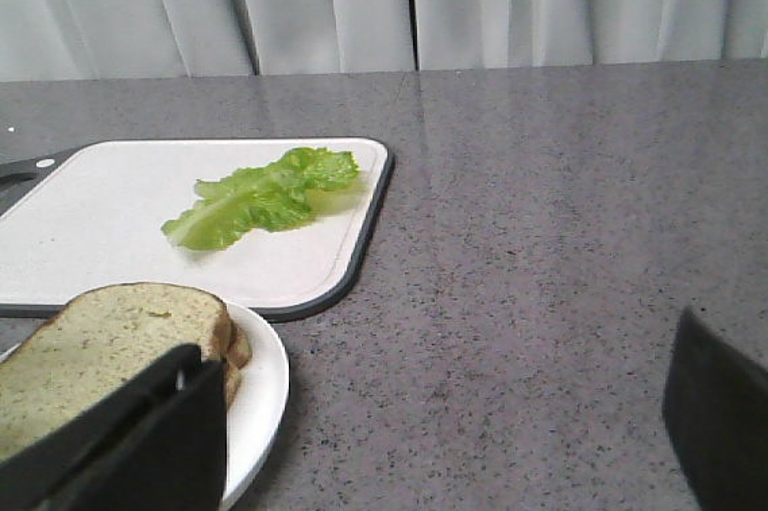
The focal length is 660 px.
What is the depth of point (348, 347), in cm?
39.6
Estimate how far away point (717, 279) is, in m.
0.424
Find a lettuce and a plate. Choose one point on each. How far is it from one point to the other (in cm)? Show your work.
Lettuce: pixel (263, 200), depth ≈ 51.0 cm
Plate: pixel (258, 402), depth ≈ 35.2 cm
Difference in the image plane ≈ 11.4 cm
Depth difference = 51.0 - 35.2 = 15.8 cm
Total distance = √(difference in the image plane² + depth difference²) = √(11.4² + 15.8²) = 19.5 cm
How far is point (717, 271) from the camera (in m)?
0.431
